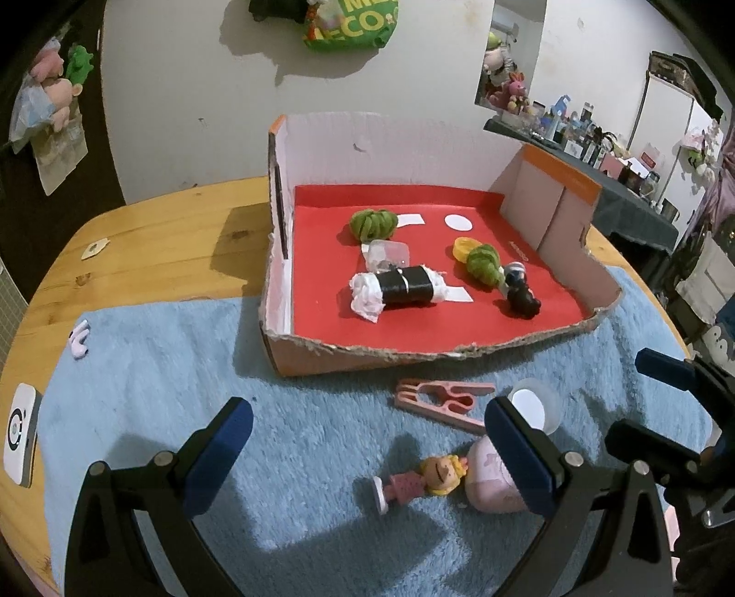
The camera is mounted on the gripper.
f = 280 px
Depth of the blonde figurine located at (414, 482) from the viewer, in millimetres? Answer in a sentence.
The depth is 119 millimetres.
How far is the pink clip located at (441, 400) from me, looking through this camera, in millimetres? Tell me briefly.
156 millimetres from the camera.
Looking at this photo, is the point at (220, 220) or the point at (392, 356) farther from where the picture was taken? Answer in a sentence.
The point at (220, 220) sits farther back.
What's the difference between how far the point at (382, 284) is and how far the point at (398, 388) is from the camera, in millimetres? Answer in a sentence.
I'd say 26 millimetres.
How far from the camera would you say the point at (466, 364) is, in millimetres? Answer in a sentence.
I'd estimate 177 millimetres.
